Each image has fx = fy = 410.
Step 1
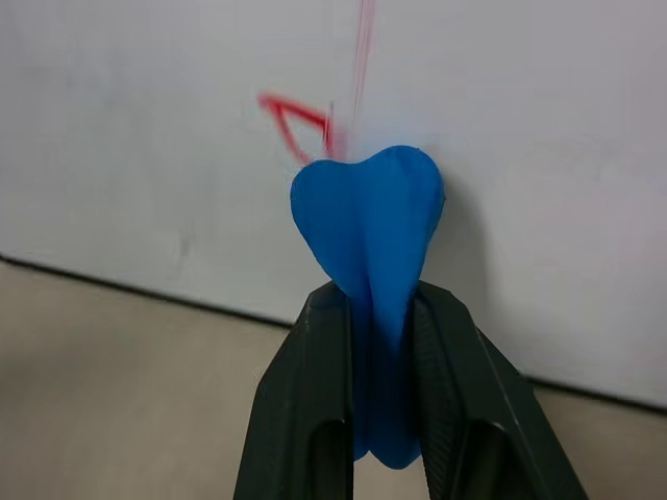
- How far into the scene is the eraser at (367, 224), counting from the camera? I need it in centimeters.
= 9.2
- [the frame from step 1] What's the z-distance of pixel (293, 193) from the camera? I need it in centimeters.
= 9.3
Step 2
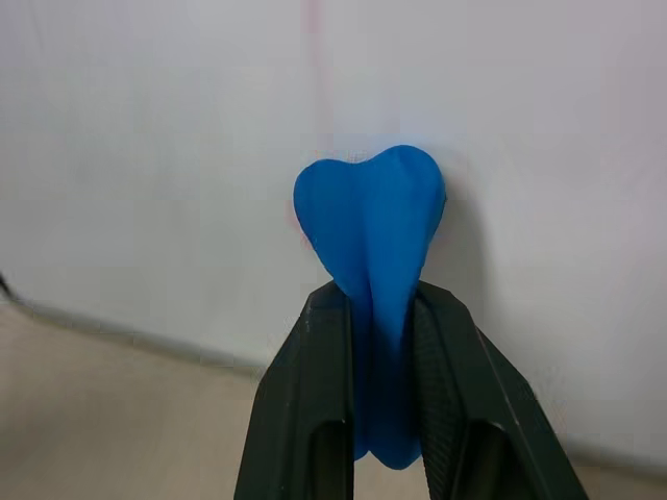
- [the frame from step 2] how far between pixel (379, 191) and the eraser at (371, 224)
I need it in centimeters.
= 0.8
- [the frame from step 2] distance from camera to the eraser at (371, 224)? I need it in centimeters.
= 9.0
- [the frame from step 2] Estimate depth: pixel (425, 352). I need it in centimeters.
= 7.4
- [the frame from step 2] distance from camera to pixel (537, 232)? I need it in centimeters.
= 10.8
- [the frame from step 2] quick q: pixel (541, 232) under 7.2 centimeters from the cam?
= no
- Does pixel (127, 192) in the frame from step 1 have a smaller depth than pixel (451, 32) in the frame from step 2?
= no
